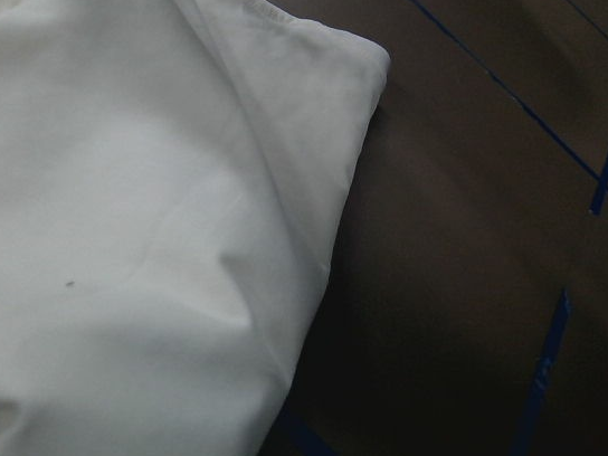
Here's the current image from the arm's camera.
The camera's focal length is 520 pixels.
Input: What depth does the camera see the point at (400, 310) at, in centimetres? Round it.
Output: 27 cm
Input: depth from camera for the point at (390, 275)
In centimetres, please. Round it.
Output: 28 cm
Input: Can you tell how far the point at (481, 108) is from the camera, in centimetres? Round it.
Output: 44 cm
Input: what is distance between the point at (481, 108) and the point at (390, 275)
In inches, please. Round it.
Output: 9 in
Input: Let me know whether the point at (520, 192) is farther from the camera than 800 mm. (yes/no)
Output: no
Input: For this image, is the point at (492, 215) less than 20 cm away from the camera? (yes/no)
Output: no
